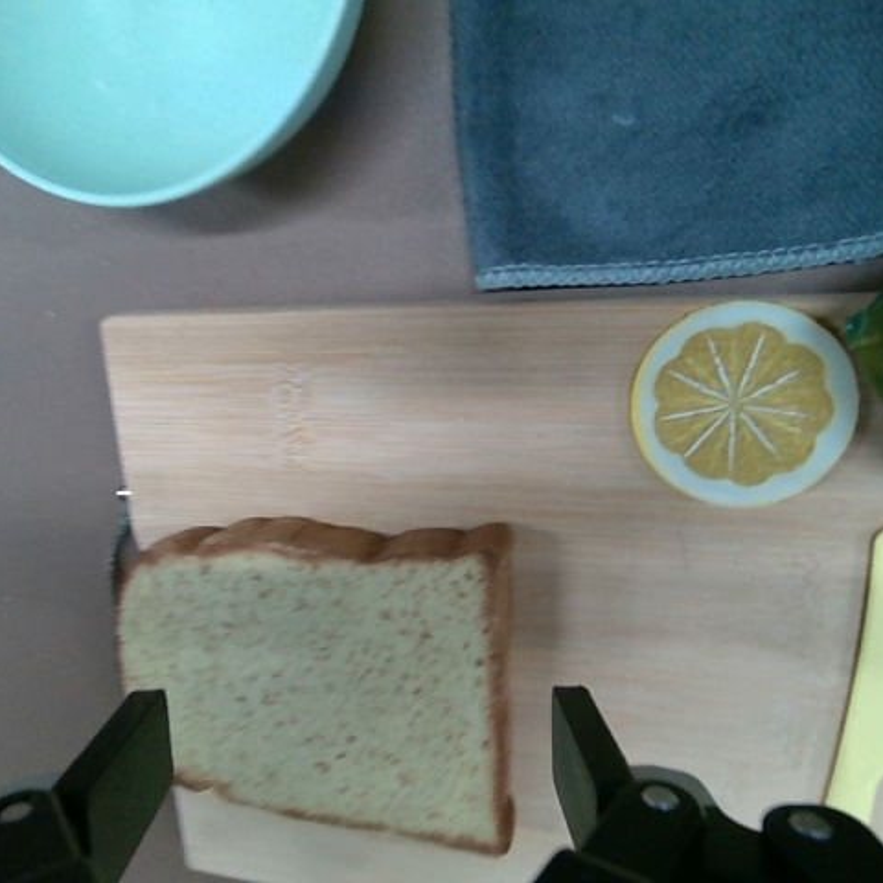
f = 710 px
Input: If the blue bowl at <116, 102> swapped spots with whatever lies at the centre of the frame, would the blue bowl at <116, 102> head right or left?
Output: right
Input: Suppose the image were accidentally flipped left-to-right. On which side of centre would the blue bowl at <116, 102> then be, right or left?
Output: right
